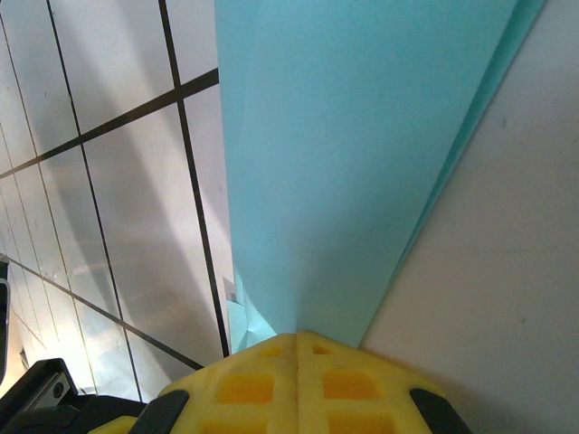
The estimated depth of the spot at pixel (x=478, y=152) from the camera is 6 cm.
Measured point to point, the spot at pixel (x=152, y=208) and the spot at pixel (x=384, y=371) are 11 cm apart.
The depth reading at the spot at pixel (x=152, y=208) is 14 cm.
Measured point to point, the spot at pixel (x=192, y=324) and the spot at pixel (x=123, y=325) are 8 cm apart.
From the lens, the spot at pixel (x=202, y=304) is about 13 cm away.
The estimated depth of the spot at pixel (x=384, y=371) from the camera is 7 cm.
